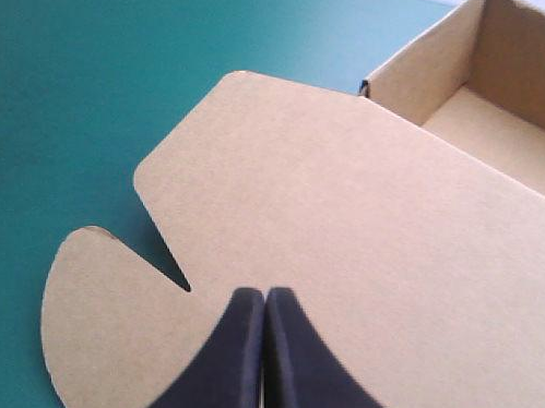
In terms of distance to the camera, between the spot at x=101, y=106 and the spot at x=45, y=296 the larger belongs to the spot at x=101, y=106.
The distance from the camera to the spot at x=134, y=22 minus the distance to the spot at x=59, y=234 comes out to 0.16 m.
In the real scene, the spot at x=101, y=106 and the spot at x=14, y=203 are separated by 0.12 m, point to point.
